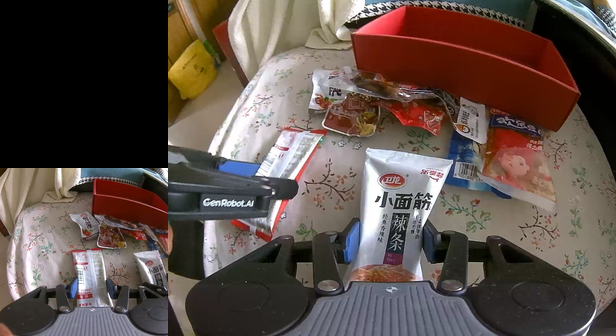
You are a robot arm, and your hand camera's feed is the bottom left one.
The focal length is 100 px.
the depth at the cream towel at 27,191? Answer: The depth is 0.243 metres.
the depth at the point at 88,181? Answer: The depth is 0.298 metres.
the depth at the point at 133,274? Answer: The depth is 0.178 metres.
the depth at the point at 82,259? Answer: The depth is 0.163 metres.
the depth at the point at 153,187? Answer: The depth is 0.301 metres.
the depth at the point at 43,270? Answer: The depth is 0.174 metres.
